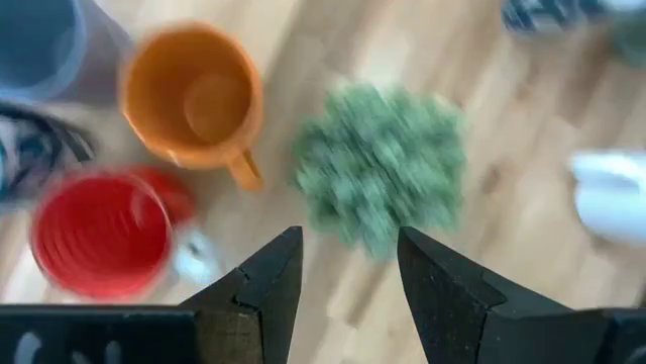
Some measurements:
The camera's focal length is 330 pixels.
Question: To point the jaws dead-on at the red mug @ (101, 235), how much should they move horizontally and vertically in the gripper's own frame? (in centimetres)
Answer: It's 18.1 cm to the left and 6.5 cm down in the gripper's frame.

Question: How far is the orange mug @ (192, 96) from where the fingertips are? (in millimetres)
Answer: Roughly 247 mm.

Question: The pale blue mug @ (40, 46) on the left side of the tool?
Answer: yes

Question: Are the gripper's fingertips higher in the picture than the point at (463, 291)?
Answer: Yes.

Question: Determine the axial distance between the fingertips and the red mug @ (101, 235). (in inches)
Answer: Roughly 4.8 in ahead of the tips.

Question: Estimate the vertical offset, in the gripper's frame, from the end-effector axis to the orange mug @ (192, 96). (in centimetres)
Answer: Shift 3.0 cm up.

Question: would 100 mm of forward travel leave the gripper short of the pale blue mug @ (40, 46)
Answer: yes

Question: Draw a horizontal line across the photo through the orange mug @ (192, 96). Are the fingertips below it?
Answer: Yes.

